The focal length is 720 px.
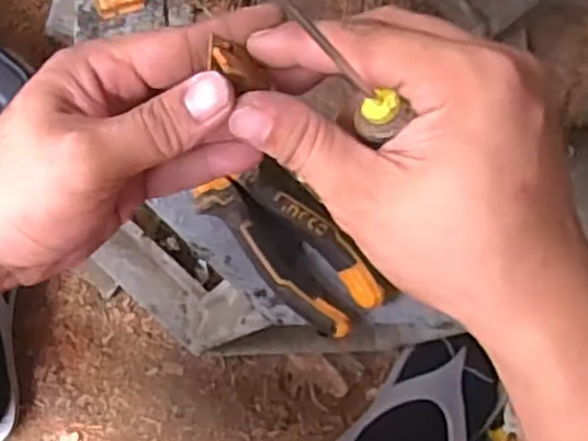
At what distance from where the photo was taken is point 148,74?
0.26m

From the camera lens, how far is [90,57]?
25.7 centimetres

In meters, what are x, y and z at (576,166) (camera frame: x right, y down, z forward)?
(0.156, -0.031, 0.474)

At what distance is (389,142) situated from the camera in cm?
25.3

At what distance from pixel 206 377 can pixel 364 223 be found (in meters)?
0.57

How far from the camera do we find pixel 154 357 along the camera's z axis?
775 mm

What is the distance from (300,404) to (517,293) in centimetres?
58.4

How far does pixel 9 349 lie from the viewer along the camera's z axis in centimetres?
71.2

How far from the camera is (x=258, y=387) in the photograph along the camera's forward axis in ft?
2.59

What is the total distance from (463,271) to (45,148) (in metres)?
0.14

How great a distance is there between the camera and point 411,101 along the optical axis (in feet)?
0.81

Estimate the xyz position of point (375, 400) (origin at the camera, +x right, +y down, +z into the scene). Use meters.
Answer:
(0.078, 0.191, 0.803)

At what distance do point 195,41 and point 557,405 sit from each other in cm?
16.8

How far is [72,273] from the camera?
2.489 ft

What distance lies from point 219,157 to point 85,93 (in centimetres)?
6.2

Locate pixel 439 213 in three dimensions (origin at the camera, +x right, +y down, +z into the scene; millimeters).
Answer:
(42, -2, 240)

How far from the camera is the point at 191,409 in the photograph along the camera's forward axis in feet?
2.54
